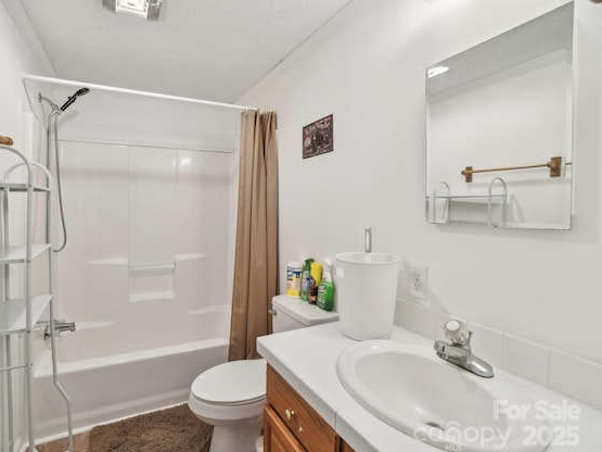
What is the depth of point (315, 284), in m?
1.610
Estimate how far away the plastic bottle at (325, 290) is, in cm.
150.5
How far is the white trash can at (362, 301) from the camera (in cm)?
104.8
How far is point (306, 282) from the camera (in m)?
1.645
